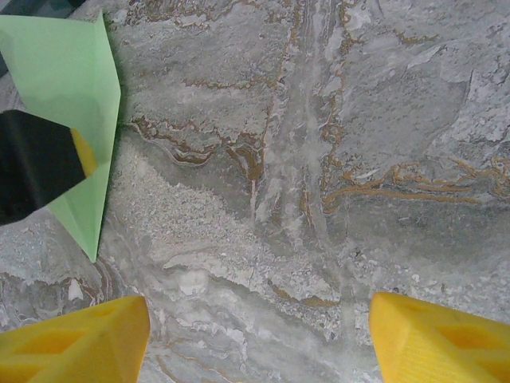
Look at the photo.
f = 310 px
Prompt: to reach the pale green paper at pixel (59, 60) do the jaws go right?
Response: No.

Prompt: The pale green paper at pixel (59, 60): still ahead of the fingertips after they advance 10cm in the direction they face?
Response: Yes.

